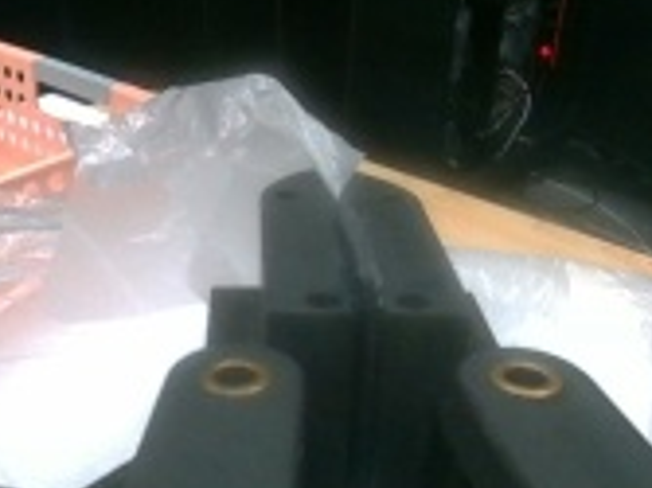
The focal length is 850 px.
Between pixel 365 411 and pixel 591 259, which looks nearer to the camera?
pixel 365 411

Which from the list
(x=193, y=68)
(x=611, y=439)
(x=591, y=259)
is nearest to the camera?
(x=611, y=439)

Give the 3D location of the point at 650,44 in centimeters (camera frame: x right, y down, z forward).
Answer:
(70.1, -43.5, 188.8)

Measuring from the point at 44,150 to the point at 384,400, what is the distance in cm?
50.2

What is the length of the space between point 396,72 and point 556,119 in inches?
20.42

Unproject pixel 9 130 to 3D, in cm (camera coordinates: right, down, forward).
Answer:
(-21.5, -7.7, 56.1)

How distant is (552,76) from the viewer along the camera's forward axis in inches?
82.23

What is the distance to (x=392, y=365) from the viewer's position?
8.0 centimetres

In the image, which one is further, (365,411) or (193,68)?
(193,68)

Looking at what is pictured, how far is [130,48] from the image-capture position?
154.5 centimetres

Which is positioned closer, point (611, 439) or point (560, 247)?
point (611, 439)

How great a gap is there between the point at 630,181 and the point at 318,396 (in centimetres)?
201.6

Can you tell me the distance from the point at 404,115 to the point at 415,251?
1.79 meters

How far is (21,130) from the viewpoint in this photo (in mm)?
552

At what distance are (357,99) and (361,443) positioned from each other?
1.74 m

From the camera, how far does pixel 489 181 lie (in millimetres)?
2000

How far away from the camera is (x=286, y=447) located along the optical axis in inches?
2.51

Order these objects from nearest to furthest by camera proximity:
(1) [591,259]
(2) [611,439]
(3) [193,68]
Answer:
1. (2) [611,439]
2. (1) [591,259]
3. (3) [193,68]

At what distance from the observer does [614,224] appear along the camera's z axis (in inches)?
72.16

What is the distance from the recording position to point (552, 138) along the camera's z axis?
6.922 ft

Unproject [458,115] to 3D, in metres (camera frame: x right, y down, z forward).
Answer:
(0.304, -0.301, 1.995)

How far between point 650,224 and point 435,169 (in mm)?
464

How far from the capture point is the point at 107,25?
1494 millimetres
